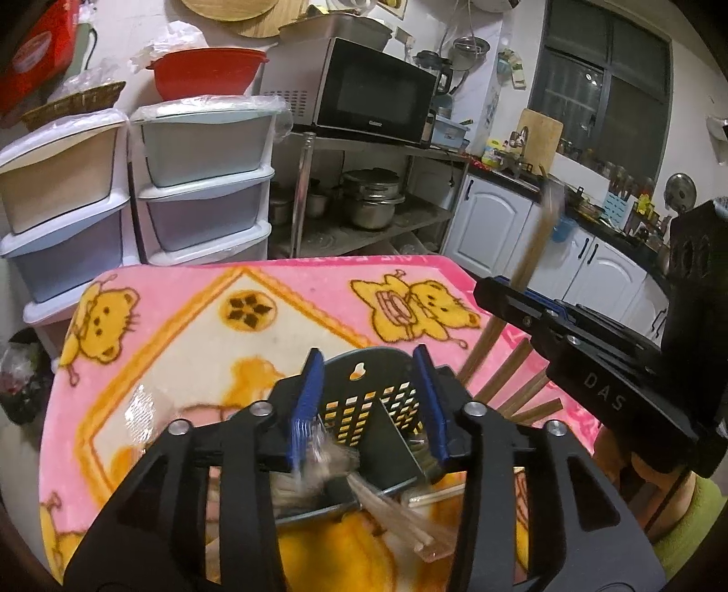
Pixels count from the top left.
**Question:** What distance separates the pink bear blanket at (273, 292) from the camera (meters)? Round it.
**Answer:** The pink bear blanket at (273, 292) appears at a camera distance of 0.44 m.

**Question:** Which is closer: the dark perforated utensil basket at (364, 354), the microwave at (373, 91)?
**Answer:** Between the microwave at (373, 91) and the dark perforated utensil basket at (364, 354), the nearer to the camera turns out to be the dark perforated utensil basket.

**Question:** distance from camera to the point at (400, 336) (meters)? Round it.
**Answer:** The camera sees the point at (400, 336) at a depth of 0.41 m.

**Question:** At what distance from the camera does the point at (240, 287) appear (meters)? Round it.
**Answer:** Judging by eye, the point at (240, 287) is 0.43 m from the camera.

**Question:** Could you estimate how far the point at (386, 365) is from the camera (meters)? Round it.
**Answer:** Relative to the camera, the point at (386, 365) sits at a depth of 0.18 m.

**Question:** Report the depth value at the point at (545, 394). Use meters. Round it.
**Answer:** From where the picture was taken, the point at (545, 394) is about 0.34 m away.

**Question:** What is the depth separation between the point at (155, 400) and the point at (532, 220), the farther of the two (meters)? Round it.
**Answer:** Subtracting the depth of the point at (155, 400) from that of the point at (532, 220) gives 1.08 m.

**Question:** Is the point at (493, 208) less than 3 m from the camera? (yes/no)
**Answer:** yes

